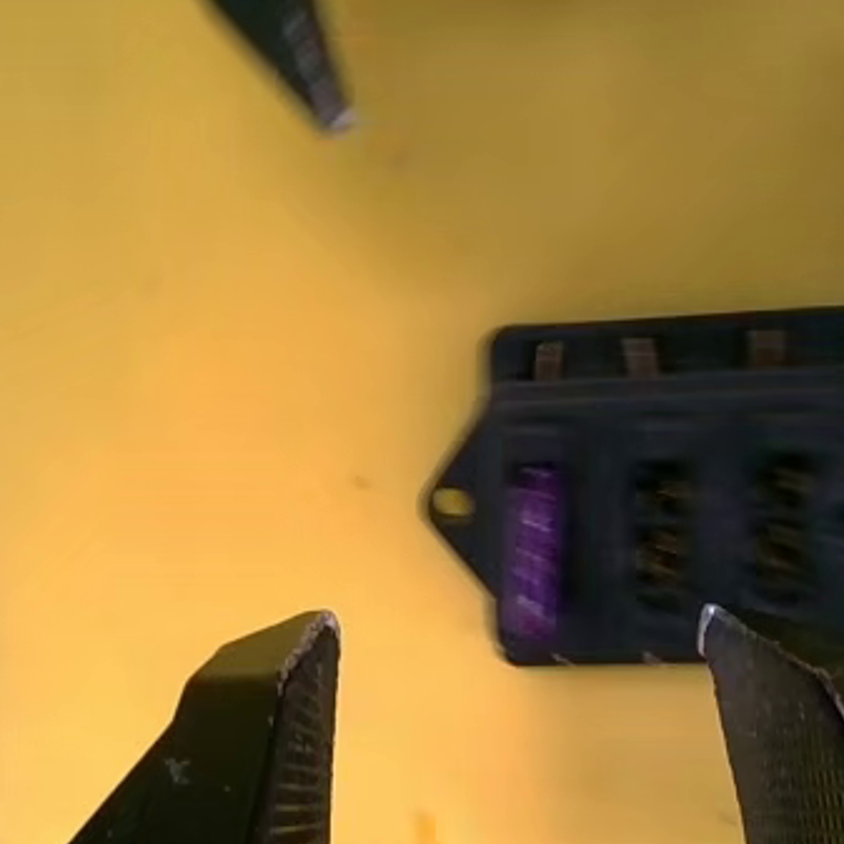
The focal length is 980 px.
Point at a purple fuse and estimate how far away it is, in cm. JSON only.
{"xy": [529, 537], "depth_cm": 11.4}
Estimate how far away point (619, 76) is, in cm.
11.7
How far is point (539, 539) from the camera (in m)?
0.11
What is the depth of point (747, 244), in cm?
12.1
